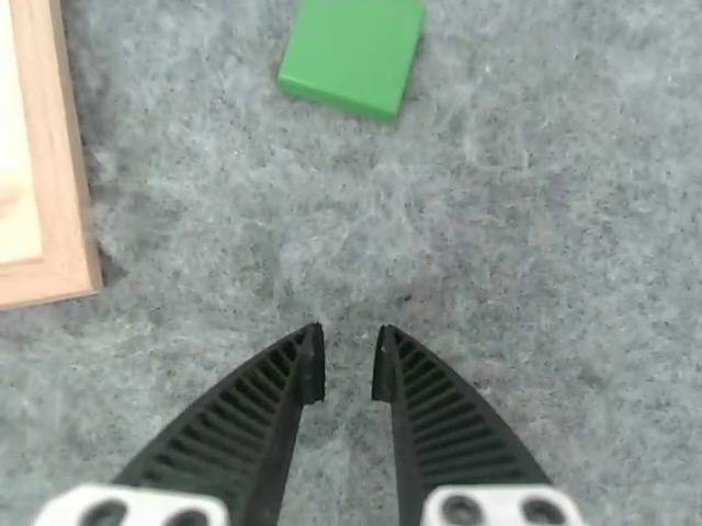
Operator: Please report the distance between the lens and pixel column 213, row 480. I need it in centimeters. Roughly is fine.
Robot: The depth is 8 cm.
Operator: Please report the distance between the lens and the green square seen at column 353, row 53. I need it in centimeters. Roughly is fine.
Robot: The depth is 14 cm.
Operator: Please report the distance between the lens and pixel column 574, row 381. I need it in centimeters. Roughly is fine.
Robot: The depth is 16 cm.
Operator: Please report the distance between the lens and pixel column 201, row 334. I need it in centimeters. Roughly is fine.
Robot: The depth is 14 cm.
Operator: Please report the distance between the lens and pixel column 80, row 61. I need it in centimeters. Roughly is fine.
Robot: The depth is 14 cm.
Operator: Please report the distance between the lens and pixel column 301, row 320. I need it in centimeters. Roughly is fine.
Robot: The depth is 14 cm.
